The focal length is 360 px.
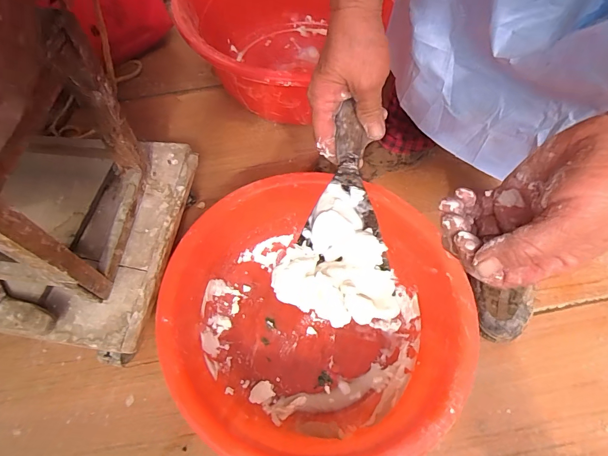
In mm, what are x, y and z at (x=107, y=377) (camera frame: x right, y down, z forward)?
(-290, 220, 509)

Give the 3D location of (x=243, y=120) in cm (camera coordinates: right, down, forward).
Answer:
(-13.0, -22.6, 75.2)

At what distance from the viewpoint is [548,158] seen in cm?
22.6

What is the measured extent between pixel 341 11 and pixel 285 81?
0.929ft

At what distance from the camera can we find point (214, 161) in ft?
2.29

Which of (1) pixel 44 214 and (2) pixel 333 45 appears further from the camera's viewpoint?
(1) pixel 44 214

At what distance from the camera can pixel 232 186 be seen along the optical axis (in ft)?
2.23

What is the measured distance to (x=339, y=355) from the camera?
0.54 metres

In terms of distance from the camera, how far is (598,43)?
0.954ft

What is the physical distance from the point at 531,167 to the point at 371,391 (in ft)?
1.29

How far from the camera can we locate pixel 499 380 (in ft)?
1.76

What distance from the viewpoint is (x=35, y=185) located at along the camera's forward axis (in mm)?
541

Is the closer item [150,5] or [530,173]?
[530,173]

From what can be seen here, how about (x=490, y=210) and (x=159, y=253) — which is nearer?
(x=490, y=210)

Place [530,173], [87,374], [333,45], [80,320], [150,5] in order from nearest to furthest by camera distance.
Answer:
[530,173], [333,45], [80,320], [87,374], [150,5]

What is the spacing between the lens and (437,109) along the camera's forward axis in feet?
1.47

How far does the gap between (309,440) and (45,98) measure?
1.610ft

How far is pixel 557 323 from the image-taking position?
0.58 meters

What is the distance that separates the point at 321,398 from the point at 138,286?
30.3 cm

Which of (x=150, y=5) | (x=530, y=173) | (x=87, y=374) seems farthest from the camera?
(x=150, y=5)

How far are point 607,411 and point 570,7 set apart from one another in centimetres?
52.4

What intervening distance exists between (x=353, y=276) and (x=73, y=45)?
1.209ft

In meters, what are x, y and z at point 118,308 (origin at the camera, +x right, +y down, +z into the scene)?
(-0.257, 0.111, 0.478)
